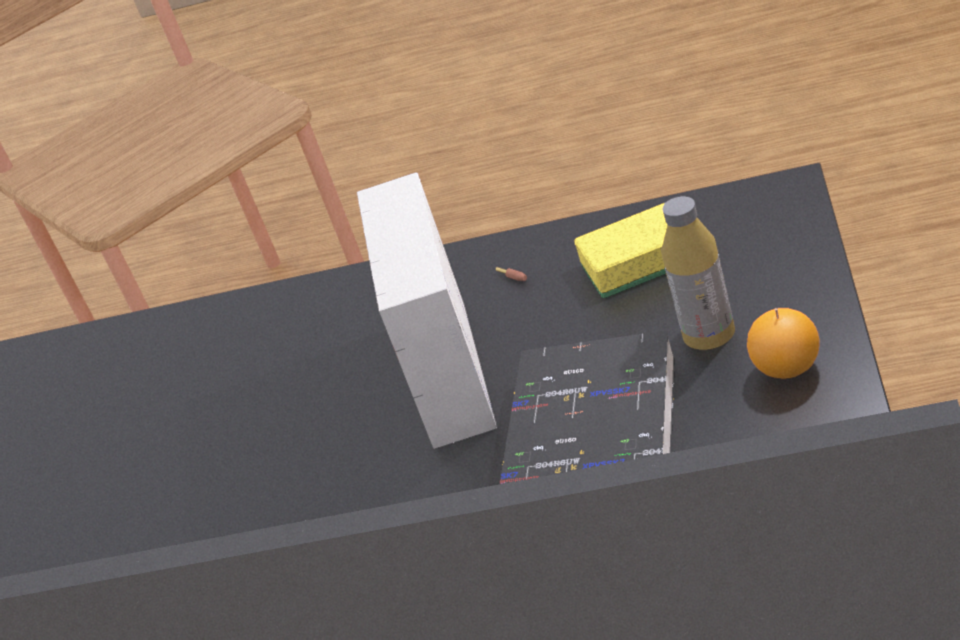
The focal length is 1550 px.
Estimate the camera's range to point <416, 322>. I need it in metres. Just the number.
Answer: 1.39
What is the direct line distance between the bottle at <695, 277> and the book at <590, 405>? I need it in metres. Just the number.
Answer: 0.15
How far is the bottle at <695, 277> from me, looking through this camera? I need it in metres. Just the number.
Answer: 1.43
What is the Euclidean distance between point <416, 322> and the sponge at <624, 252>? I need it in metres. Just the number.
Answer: 0.29
